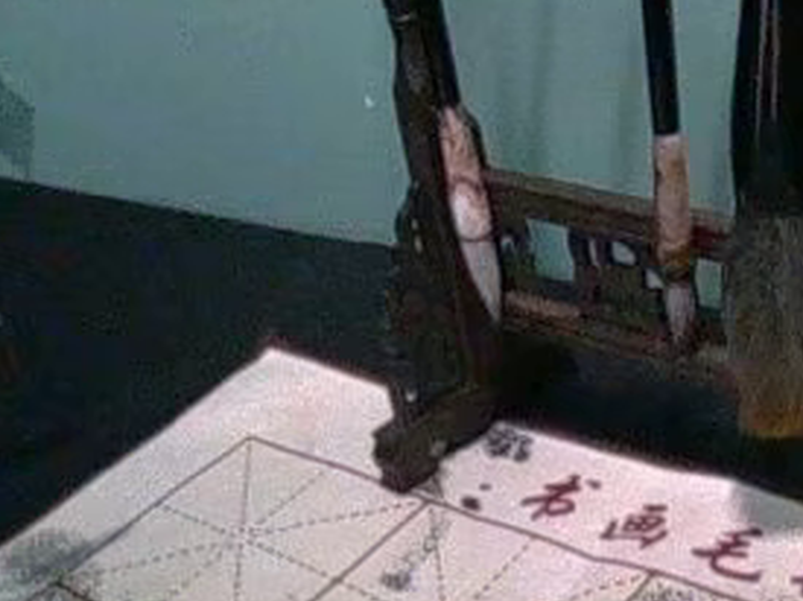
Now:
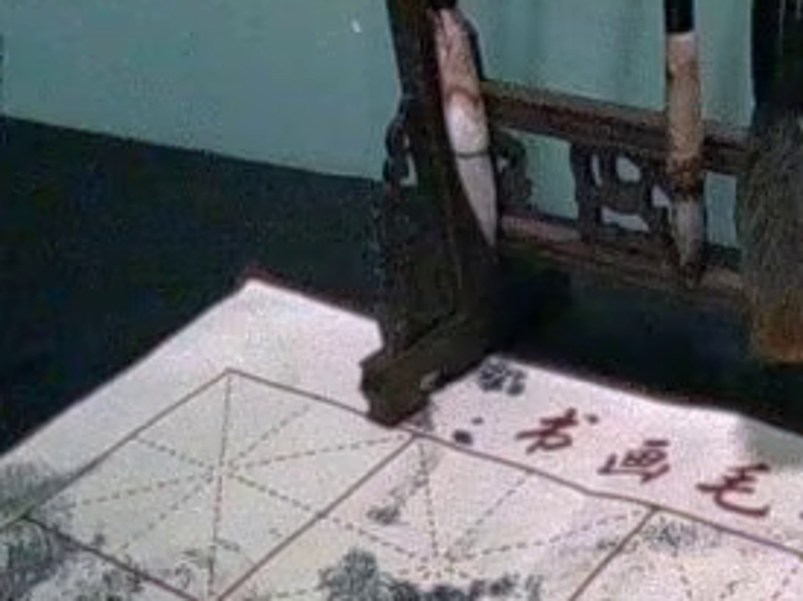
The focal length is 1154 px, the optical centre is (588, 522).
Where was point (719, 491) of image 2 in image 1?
[715, 556]
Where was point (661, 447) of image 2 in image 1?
[659, 513]
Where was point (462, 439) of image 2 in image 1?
[471, 505]
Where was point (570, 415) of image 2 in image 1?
[574, 481]
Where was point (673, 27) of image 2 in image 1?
[659, 130]
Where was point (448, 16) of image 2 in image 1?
[451, 113]
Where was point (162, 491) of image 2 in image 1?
[185, 558]
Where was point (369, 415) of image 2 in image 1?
[382, 482]
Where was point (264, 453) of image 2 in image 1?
[282, 520]
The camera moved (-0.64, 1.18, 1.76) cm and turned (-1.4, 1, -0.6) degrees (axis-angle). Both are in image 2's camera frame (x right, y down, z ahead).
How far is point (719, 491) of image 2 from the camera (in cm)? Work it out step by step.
Same point in image 1: (715, 556)
Lens distortion: small
With the camera's turn undone = (715, 556) rotated by (1.4, -1, 0.6) degrees = (694, 529)
Shift in y = 529 - 491 = 38 px
Pixels from centre = 529 - 522 = 7 px
Depth = (focal length * move down - pixels from centre * move ahead) / shift = (1154 * 1.18 - 7 * 1.76) / 38 = (1361.72 - 12.32) / 38 = 1349.4 / 38 = 35.5 cm
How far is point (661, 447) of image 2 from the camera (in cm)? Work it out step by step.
Same point in image 1: (659, 513)
Lens distortion: small
With the camera's turn undone = (659, 513) rotated by (1.4, -1, 0.6) degrees = (639, 485)
Shift in y = 485 - 447 = 38 px
Pixels from centre = 485 - 522 = -37 px
Depth = (focal length * move down - pixels from centre * move ahead) / shift = (1154 * 1.18 - (-37) * 1.76) / 38 = (1361.72 - (-65.12)) / 38 = 1426.84 / 38 = 37.5 cm
